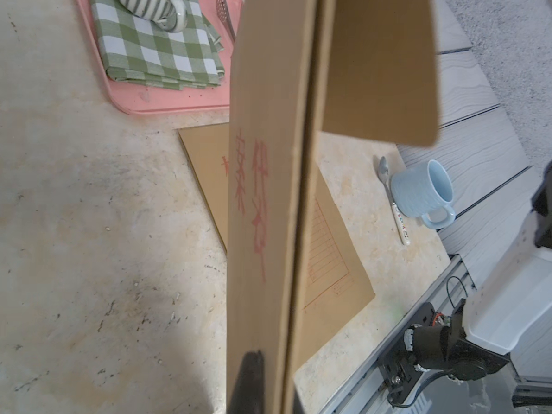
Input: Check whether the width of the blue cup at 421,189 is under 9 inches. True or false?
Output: True
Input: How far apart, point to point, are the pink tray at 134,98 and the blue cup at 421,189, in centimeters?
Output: Approx. 56.1 centimeters
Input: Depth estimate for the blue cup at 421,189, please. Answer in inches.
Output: Approx. 25.1 inches
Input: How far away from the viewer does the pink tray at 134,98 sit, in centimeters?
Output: Approx. 39.9 centimeters
